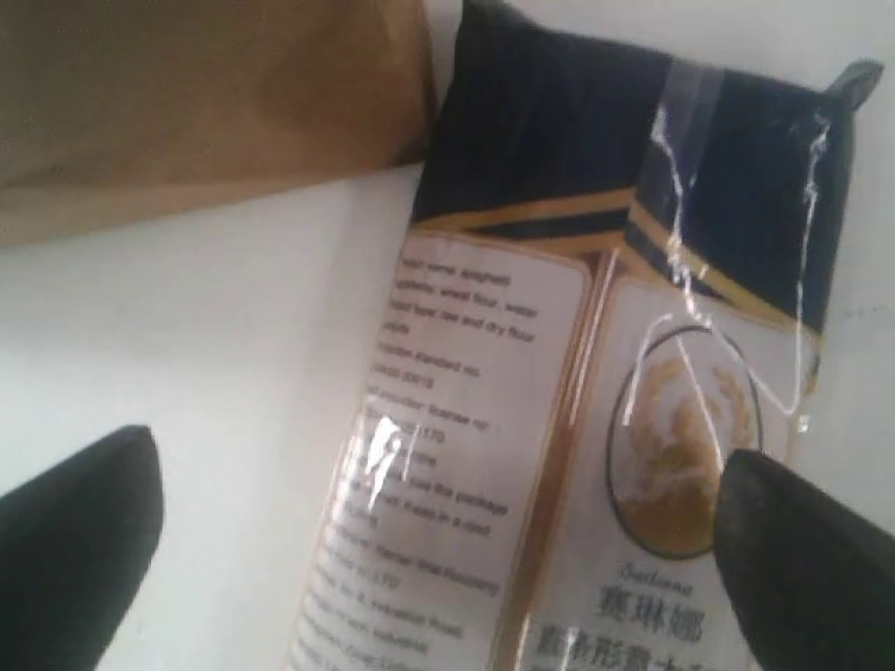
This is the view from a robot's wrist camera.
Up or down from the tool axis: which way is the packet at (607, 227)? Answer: up
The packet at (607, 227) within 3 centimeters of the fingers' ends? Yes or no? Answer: no
